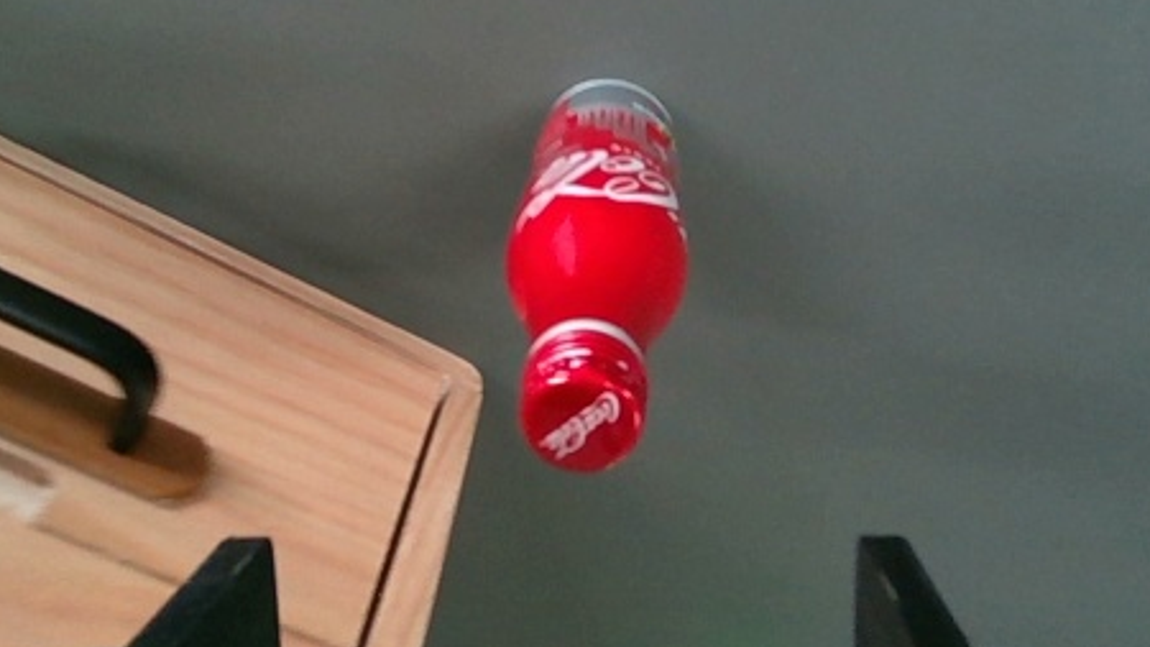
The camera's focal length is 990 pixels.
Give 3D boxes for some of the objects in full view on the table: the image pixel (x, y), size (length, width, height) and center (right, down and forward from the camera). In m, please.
1. red coca-cola bottle: [596, 259], [0.047, 0.038, 0.188], [0.008, -0.032, 0.293] m

